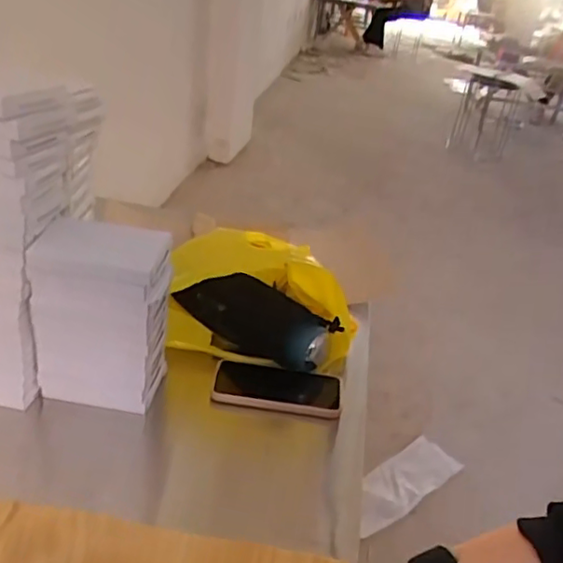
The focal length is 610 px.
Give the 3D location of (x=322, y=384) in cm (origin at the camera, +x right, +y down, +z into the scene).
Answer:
(5.7, 14.2, 82.3)

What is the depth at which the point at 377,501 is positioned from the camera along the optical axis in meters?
1.265

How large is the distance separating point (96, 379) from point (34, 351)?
7.4 centimetres

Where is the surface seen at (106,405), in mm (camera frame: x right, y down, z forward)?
(-208, 148, 715)

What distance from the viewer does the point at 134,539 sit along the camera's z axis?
490 mm

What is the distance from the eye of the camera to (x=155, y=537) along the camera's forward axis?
1.627ft

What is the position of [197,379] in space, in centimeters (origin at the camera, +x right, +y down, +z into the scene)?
(-11.0, 12.9, 78.6)

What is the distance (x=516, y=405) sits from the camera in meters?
1.748

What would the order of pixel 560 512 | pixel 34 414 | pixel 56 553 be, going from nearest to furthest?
1. pixel 560 512
2. pixel 56 553
3. pixel 34 414

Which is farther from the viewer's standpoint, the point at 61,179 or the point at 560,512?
the point at 61,179

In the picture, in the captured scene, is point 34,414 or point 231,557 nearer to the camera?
point 231,557

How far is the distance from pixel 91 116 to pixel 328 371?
43.6 cm

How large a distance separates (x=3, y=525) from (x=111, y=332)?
8.85 inches

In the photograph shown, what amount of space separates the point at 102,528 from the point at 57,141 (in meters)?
0.393

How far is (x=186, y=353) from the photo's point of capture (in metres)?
0.815

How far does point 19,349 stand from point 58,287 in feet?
0.315

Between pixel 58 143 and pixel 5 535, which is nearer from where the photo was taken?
pixel 5 535

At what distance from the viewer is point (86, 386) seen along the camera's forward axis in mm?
699

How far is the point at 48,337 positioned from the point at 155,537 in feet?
0.895

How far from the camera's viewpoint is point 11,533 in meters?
0.482

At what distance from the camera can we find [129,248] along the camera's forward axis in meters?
0.627

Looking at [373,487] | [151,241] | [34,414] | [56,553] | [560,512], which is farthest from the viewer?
[373,487]

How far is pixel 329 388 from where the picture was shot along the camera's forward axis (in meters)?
0.825
